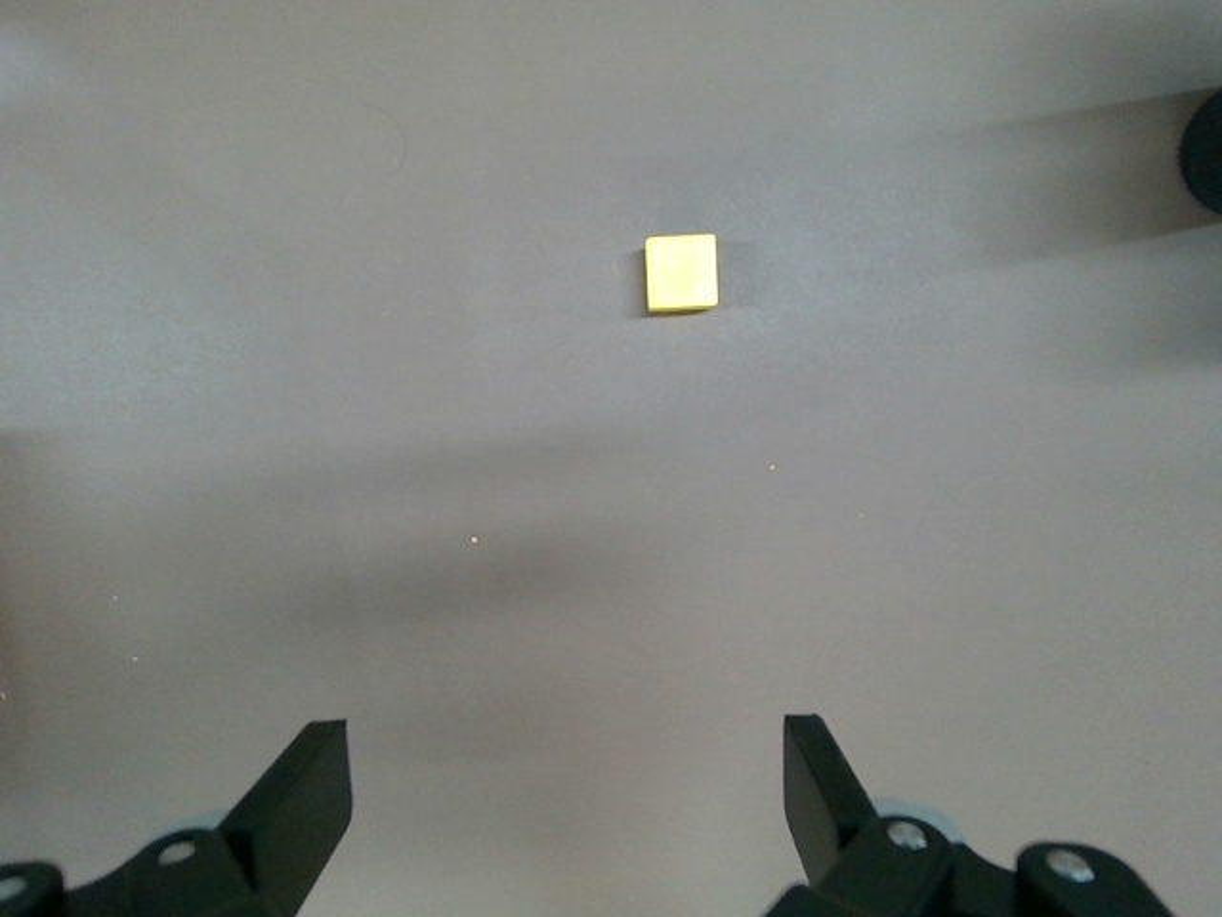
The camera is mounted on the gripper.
[request] the yellow block broader than 2 cm
[reply] yes
